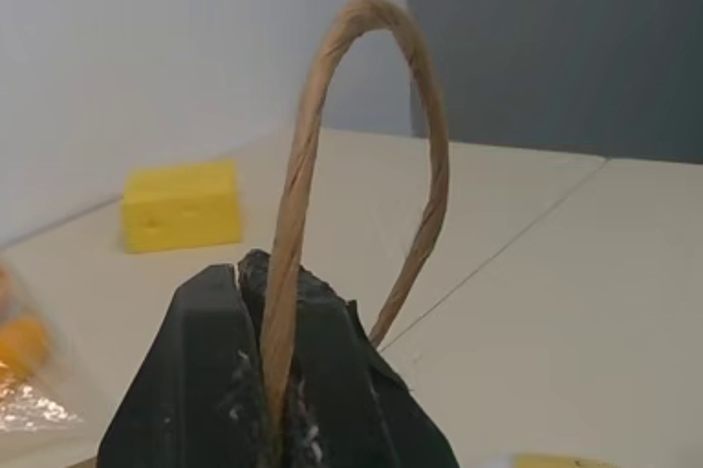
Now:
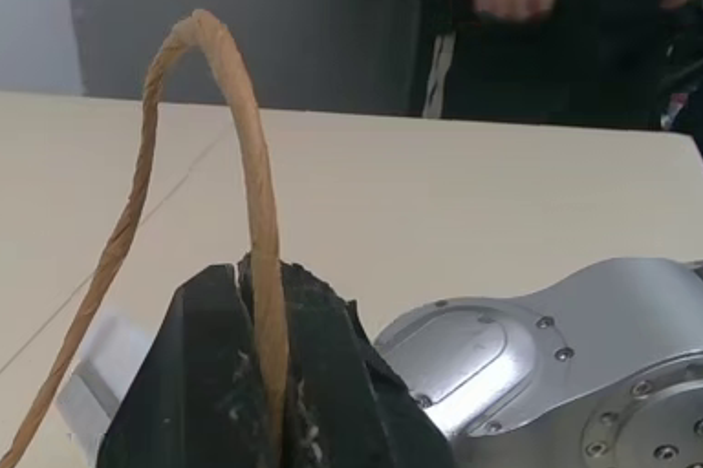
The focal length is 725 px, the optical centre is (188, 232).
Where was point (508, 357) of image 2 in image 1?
out of view
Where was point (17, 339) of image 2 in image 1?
hidden
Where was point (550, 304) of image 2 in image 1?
out of view
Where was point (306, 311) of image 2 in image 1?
on the gripper
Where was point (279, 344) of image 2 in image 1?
on the gripper
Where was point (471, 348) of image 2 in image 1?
out of view
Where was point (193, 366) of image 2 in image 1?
on the gripper
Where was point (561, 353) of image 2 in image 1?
out of view
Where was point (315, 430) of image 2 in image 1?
on the gripper
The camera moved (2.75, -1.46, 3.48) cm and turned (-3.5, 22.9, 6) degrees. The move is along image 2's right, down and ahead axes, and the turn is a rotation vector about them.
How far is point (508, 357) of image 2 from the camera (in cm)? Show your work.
Same point in image 1: out of view, so can't triangulate
Estimated depth ~ 20.2 cm
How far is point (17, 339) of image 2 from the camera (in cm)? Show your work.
Same point in image 1: hidden, so can't triangulate
Estimated depth ~ 40.5 cm
